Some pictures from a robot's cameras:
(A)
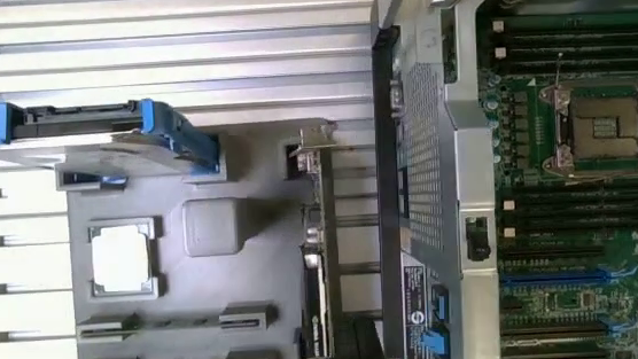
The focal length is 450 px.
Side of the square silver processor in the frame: left.
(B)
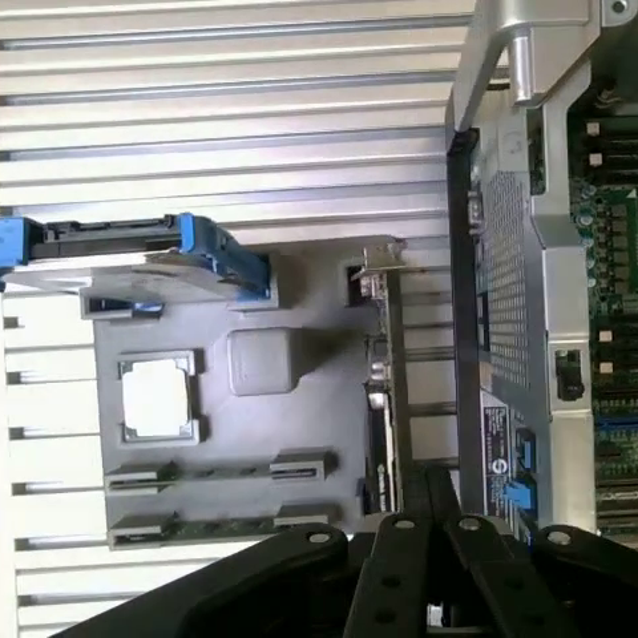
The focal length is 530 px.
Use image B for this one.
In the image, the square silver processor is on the left.
